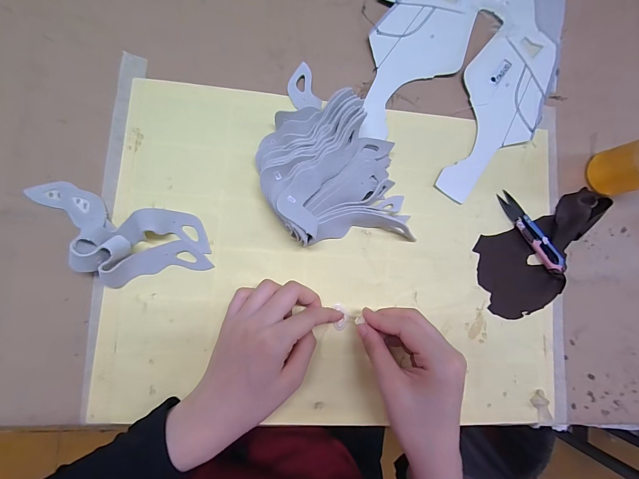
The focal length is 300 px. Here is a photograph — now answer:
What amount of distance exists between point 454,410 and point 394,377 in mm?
49

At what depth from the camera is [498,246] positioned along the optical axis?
1.023 feet

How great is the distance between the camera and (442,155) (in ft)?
1.036

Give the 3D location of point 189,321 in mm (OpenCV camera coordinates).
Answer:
(-119, 75, 273)

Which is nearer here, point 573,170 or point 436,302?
point 436,302

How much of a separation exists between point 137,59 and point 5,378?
0.307 metres

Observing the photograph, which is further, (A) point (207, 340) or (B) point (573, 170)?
(B) point (573, 170)

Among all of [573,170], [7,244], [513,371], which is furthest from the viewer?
[573,170]

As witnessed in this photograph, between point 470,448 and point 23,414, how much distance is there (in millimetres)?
833

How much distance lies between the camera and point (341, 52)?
0.313m

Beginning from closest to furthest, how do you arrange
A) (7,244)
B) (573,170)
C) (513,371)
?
(7,244), (513,371), (573,170)

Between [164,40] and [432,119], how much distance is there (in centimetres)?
28.3

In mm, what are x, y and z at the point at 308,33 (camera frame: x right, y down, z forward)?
(-11, -213, 308)

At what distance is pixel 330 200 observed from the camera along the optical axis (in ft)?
0.901

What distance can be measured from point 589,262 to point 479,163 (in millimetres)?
162

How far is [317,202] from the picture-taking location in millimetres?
273

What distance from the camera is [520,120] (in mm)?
326

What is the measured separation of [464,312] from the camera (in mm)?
305

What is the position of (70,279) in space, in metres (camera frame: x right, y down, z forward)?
(-0.220, 0.035, 0.264)

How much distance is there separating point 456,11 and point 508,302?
1.058 feet

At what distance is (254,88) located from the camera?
11.79 inches

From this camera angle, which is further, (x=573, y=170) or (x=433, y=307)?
(x=573, y=170)

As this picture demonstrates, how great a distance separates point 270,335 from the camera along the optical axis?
0.226 m
